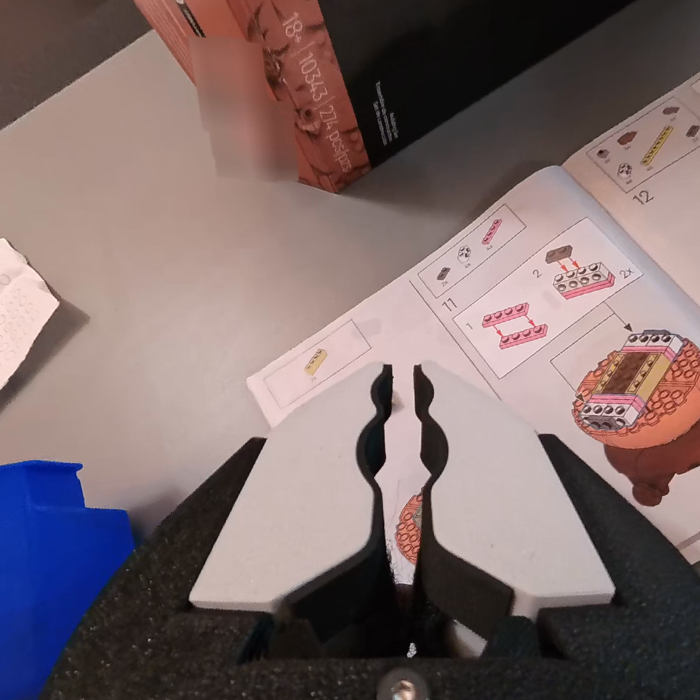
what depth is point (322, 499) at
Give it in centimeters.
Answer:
7.9
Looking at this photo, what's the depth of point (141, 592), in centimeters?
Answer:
6.6
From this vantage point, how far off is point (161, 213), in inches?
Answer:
11.1
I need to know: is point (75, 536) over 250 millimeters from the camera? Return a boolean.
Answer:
false
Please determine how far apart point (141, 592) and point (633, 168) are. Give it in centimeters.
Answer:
25.6
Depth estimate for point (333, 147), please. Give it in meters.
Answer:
0.227
